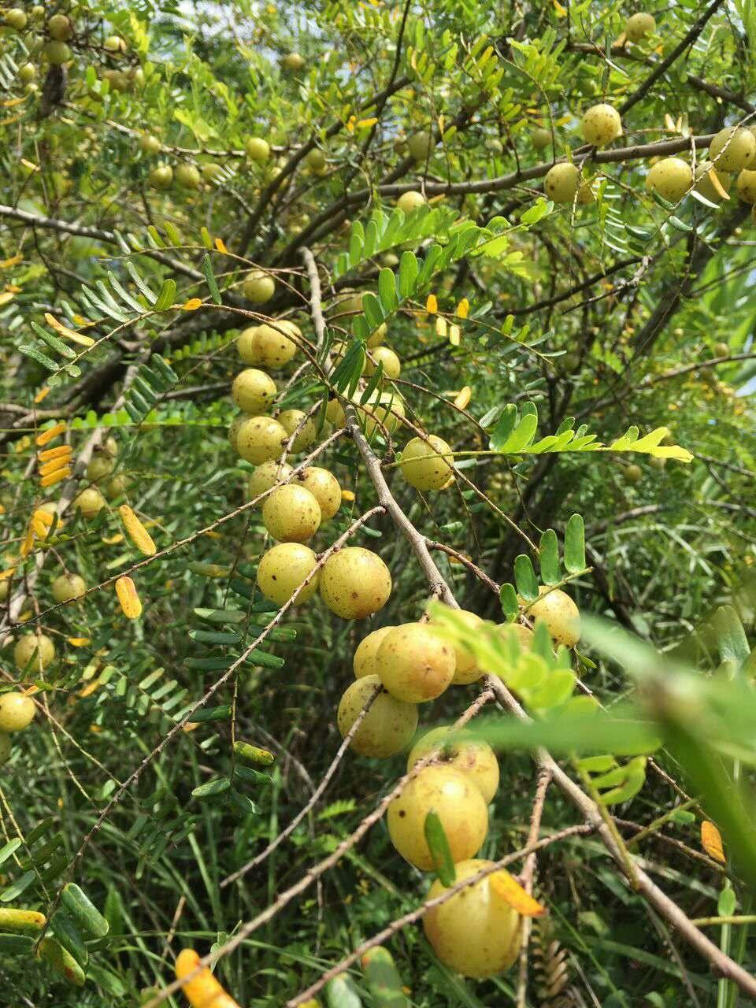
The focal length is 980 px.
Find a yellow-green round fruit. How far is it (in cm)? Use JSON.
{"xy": [472, 925], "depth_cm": 21.1}
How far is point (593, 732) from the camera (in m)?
0.143
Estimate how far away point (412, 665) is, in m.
0.251
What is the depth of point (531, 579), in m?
0.280
